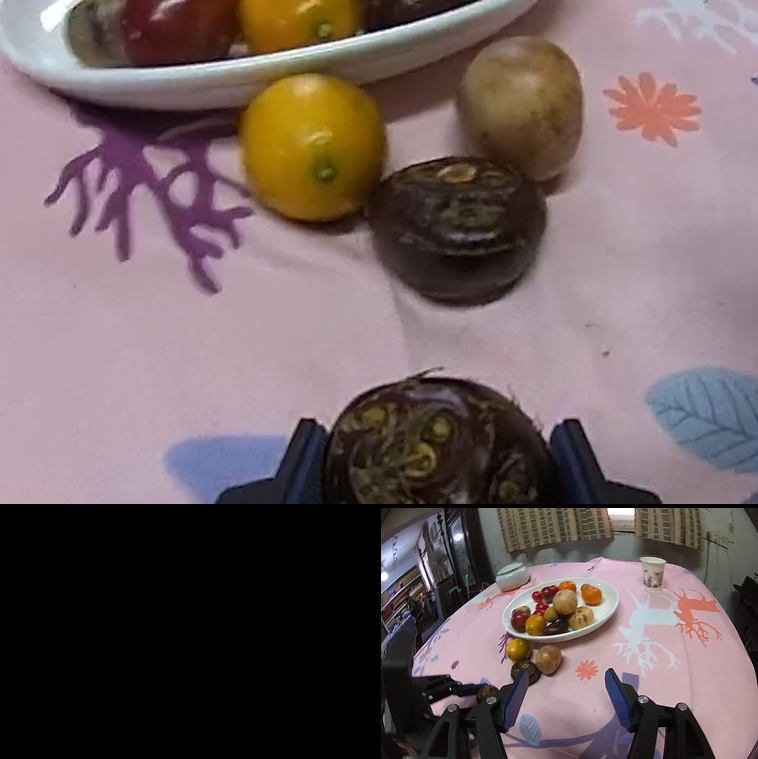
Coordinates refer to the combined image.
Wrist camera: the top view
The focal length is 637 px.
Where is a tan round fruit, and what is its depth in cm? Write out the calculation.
Position in the image: (522, 108)
Opposite edges: (464, 72), (583, 133)
Apparent span = sqrt((583 - 464)**2 + (133 - 72)**2) = 134 px
Real span ~ 3.6 cm
Distance from the camera = focal length * real span / apparent span = 637 * 3.6 / 134 = 17.1 cm
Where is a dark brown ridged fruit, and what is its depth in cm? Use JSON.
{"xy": [439, 479], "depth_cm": 10.0}
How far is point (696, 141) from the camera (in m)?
0.191
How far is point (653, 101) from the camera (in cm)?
20.3
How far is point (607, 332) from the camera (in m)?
0.149
